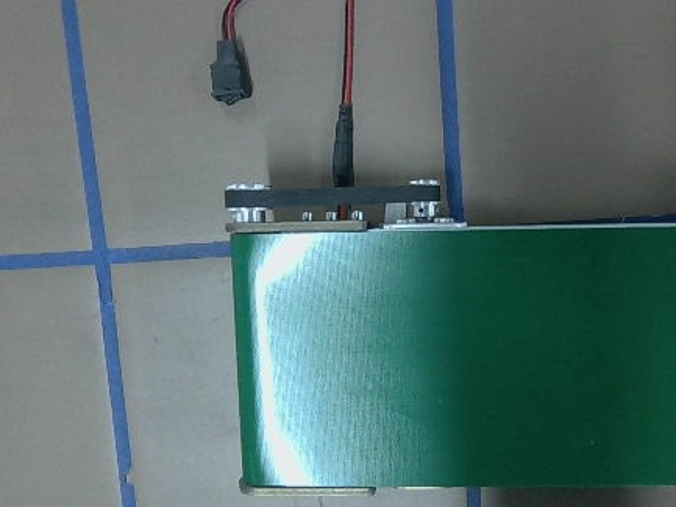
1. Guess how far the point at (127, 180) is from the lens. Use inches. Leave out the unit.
19.5
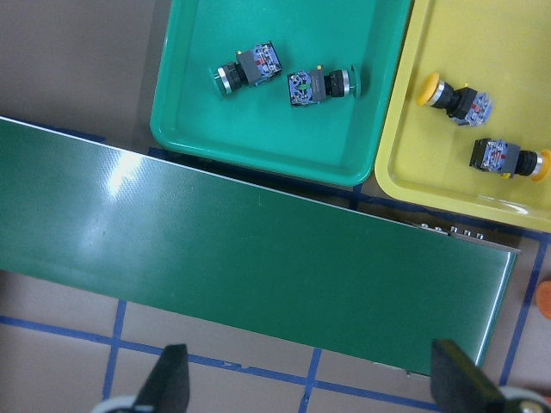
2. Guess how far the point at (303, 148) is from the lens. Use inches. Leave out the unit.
18.5
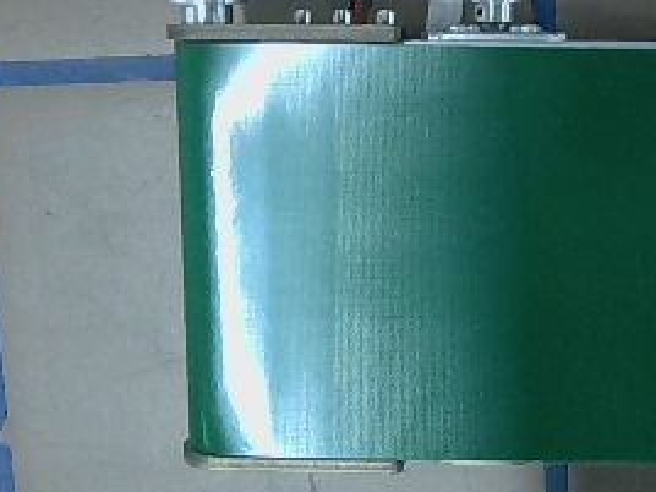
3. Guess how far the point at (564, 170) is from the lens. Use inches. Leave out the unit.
15.0
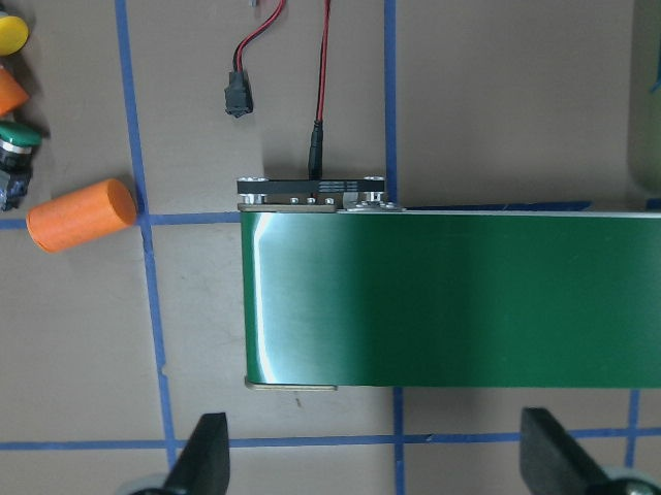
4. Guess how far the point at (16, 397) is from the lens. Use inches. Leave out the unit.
19.7
